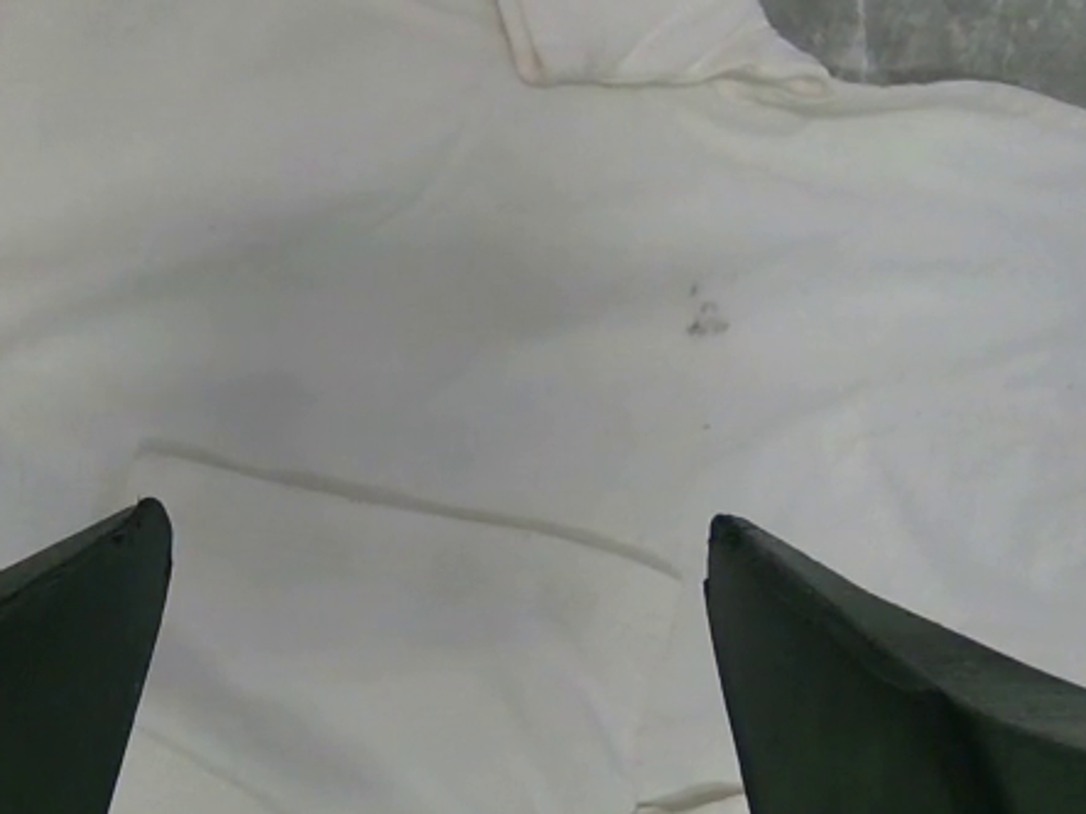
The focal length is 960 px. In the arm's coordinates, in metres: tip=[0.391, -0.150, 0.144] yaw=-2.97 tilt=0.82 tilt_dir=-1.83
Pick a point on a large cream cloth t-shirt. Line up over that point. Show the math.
Large cream cloth t-shirt: pixel (373, 197)
Where the gripper would land: (264, 414)
Error right in the image ≈ 0.031 m
Error up in the image ≈ 0.061 m
Image right, in the arm's axes = (cos(yaw), sin(yaw)) = (cos(-2.97), sin(-2.97)) = (-0.985, -0.171)
Image up, in the arm's axes = (-sin(yaw), cos(yaw)) = (0.171, -0.985)
Move = error right × image right + error up × image up = 0.031 × (-0.985, -0.171) + 0.061 × (0.171, -0.985) = (-0.020, -0.065) m
Goal = tip + move = (0.391, -0.150) + (-0.020, -0.065) = (0.371, -0.215) m
Length of the move = √((-0.020)² + (-0.065)²) = 0.068 m
Lined up to begin with (within 0.02 m)? 0.068 ≥ 0.02, so no
